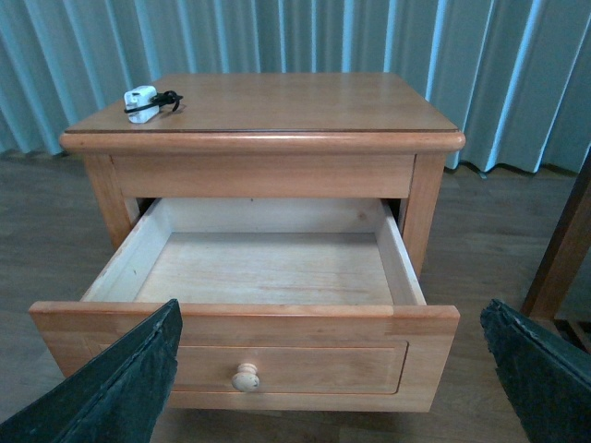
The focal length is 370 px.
At what distance from the camera does point (413, 132) appear? Measure in cm.
42.6 cm

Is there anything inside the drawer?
No, it's empty

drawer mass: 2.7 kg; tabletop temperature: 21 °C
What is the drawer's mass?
2.7 kg

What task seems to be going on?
Opening or closing a drawer

At what distance from the camera does the wooden furniture leg at (562, 249) appear? Measure in cm.
66.5 cm

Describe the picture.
A wooden table with an empty, pulled-out drawer stands on a dark wood floor in front of a blue-grey curtain, with a small white object and a black strap on its top and dark gripper fingers at the lower edges.

